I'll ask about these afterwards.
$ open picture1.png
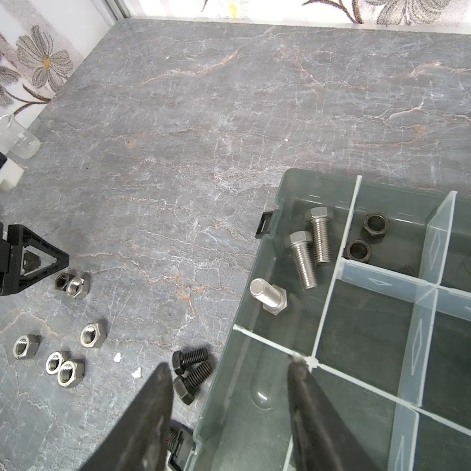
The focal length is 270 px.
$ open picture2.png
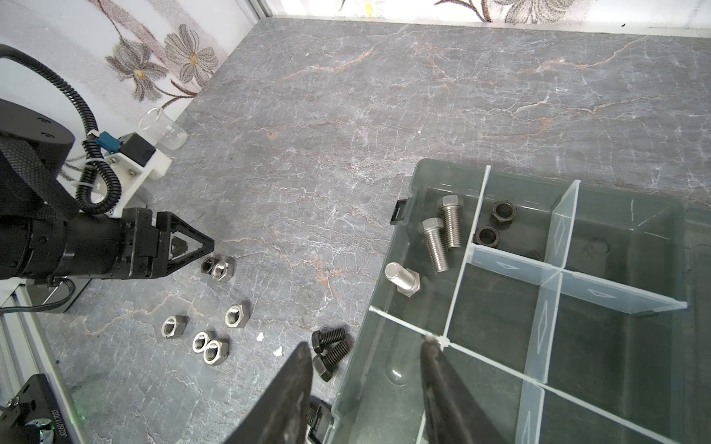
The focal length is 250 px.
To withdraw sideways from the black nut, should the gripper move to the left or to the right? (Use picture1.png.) Left.
